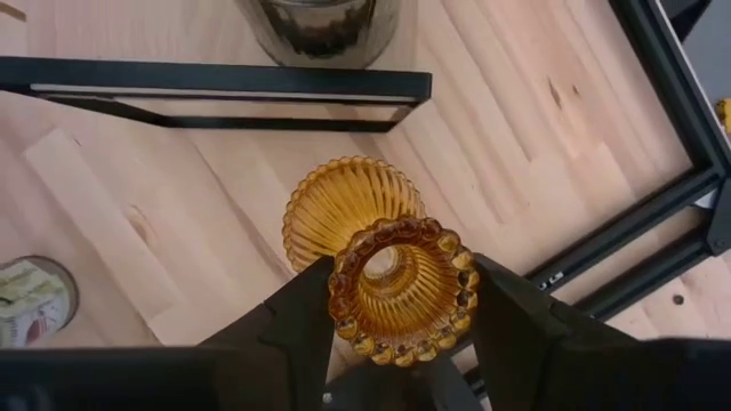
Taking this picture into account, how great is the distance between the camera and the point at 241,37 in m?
0.189

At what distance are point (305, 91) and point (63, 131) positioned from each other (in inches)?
11.71

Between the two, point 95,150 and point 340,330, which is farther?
point 95,150

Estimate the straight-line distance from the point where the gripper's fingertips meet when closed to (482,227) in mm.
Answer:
268

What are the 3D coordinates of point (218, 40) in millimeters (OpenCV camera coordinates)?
(-73, -86, 188)

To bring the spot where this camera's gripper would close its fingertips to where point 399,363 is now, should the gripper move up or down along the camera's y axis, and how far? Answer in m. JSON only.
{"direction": "down", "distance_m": 0.020}

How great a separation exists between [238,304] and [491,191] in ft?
0.868

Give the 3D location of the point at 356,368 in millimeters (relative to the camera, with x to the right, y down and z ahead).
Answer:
(-5, 154, 356)

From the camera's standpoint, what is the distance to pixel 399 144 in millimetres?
343

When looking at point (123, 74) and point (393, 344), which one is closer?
point (393, 344)

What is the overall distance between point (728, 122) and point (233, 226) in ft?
1.597

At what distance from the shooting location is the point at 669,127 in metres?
0.351

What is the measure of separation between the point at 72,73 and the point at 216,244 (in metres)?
0.212

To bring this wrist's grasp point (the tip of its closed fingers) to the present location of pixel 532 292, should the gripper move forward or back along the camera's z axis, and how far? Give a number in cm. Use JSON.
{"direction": "back", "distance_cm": 2.9}

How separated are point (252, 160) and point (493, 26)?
0.824ft

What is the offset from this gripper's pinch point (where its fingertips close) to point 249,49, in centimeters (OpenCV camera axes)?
(-6.8, -10.0, 8.0)

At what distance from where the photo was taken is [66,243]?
1.119ft

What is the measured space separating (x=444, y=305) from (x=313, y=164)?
262 millimetres

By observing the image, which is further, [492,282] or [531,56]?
[531,56]

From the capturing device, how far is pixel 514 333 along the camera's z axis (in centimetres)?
7.3

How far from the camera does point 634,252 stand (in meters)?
0.362

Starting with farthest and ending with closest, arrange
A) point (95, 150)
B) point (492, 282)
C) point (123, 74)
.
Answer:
point (95, 150), point (123, 74), point (492, 282)

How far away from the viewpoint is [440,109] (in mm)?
341

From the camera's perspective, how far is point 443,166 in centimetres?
34.7

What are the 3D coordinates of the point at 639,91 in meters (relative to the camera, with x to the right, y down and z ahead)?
(0.262, -0.110, 0.347)

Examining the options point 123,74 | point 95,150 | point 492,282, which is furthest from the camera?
point 95,150

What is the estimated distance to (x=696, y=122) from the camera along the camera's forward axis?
337mm
